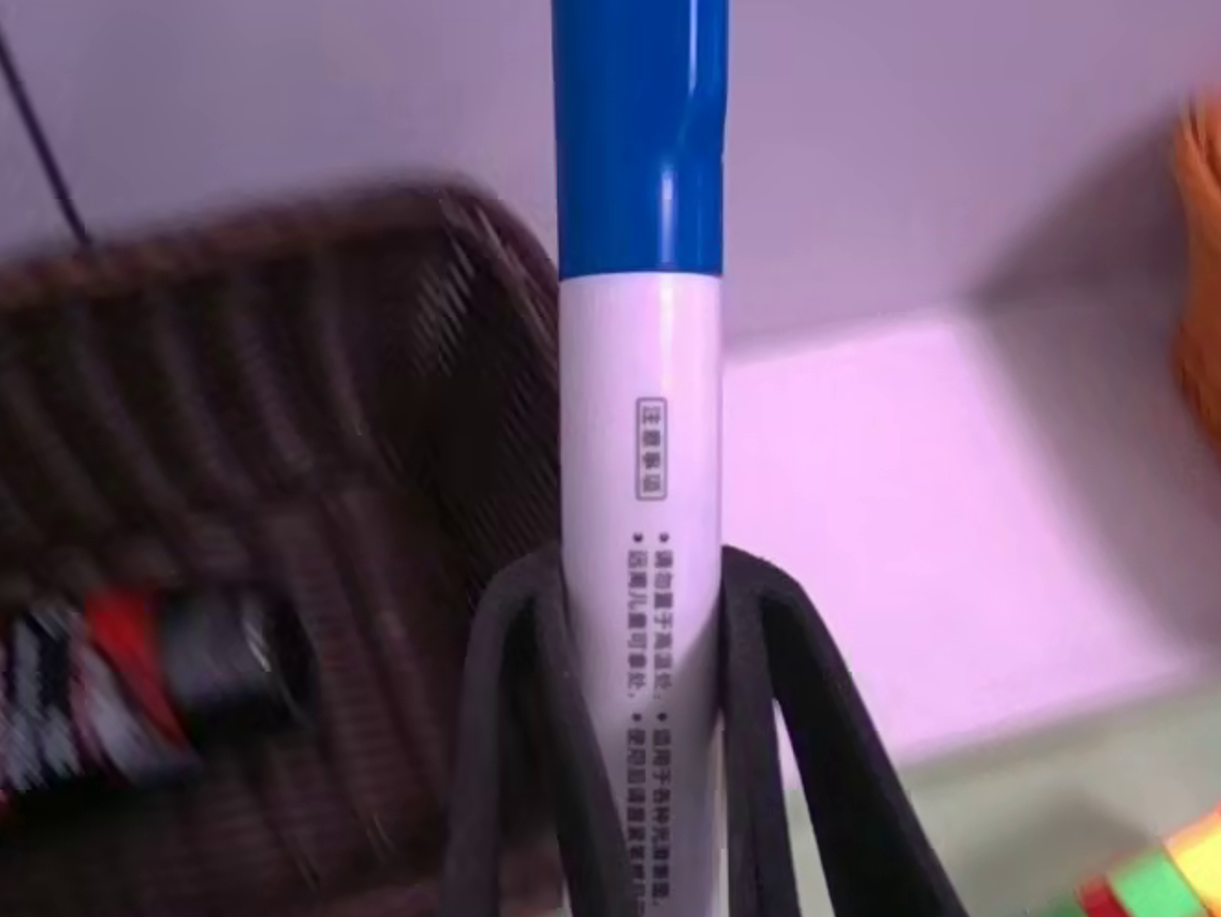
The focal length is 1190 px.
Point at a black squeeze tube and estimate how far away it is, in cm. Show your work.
Pixel: (52, 707)
Opposite edges: (56, 597), (99, 805)
Span in pixels = √((99 - 56)² + (805 - 597)²) = 212 px
Actual span ≈ 5.8 cm
Depth = focal length · actual span / span in pixels = 1190 · 5.8 / 212 = 32.6 cm
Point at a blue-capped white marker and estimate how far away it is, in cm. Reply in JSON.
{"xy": [642, 117], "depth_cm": 10.4}
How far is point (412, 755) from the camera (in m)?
0.352
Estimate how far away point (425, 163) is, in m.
0.315
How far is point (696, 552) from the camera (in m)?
0.112
